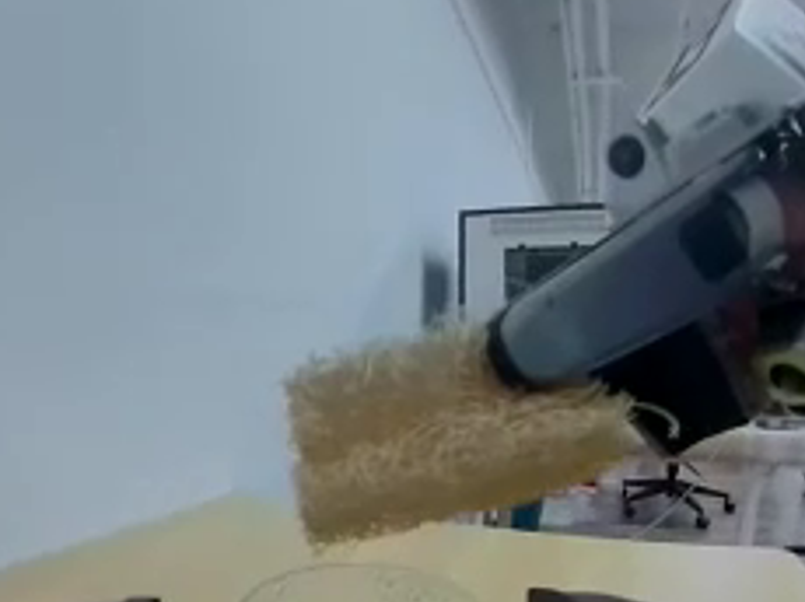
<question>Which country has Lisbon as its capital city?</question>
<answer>Lisbon is the capital city of Portugal.</answer>
<question>the tan sponge @ 414,435 how wide</question>
<answer>5.0 centimeters</answer>
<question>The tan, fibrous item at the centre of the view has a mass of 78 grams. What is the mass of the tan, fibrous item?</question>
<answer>The tan, fibrous item has a mass of 78 grams.</answer>
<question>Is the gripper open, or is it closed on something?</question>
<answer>Closed on an object</answer>
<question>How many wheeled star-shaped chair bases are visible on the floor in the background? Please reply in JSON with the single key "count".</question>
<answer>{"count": 1}</answer>
<question>Check the length of the tan sponge @ 414,435.</question>
<answer>8.5 centimeters</answer>
<question>Give me the range from the camera to the tan sponge @ 414,435.</question>
<answer>13.4 centimeters</answer>
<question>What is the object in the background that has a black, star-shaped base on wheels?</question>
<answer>An office chair</answer>
